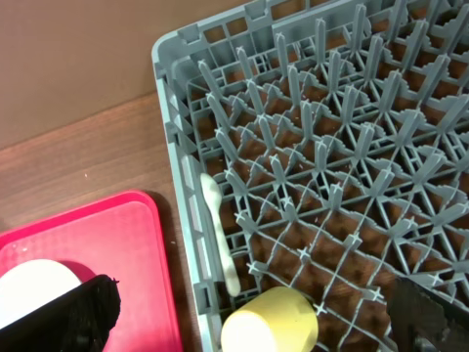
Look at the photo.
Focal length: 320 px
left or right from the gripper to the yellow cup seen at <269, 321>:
right
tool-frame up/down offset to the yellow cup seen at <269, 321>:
down by 0.167 meters
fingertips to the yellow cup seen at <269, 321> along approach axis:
0.133 meters
